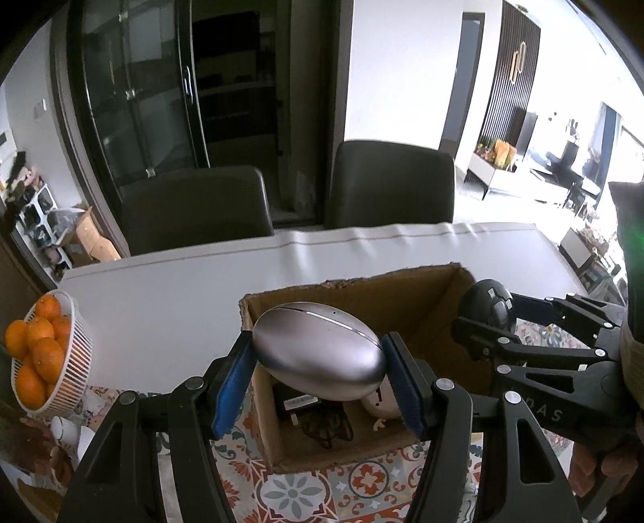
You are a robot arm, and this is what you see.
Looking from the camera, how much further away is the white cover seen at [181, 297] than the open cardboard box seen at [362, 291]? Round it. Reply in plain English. The difference in camera distance, the white cover seen at [181, 297] minus the open cardboard box seen at [362, 291], is 6 inches.
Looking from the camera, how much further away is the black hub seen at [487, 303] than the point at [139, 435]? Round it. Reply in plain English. The difference in camera distance, the black hub seen at [487, 303] minus the point at [139, 435], is 4 inches.
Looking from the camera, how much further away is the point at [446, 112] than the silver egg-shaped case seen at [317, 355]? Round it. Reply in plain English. The difference in camera distance, the point at [446, 112] minus the silver egg-shaped case seen at [317, 355], is 38 inches.
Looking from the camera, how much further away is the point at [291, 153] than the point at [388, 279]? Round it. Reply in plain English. The difference in camera distance, the point at [291, 153] minus the point at [388, 279], is 45 inches.
